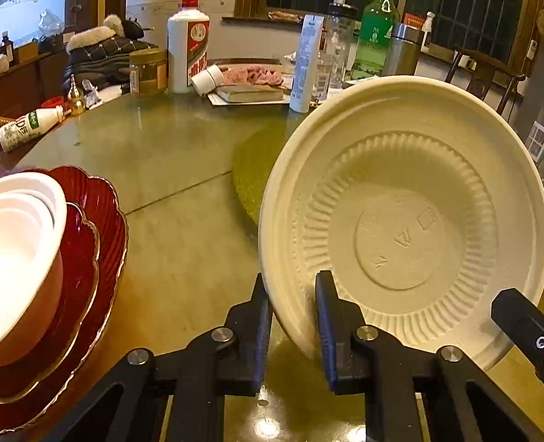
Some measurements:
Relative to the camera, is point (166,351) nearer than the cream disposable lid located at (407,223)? No.
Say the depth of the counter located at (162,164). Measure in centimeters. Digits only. 32
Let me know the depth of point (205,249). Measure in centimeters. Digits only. 24
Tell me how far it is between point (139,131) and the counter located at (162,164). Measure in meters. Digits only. 0.11
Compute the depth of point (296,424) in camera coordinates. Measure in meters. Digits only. 0.14
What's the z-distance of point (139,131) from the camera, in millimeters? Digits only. 374
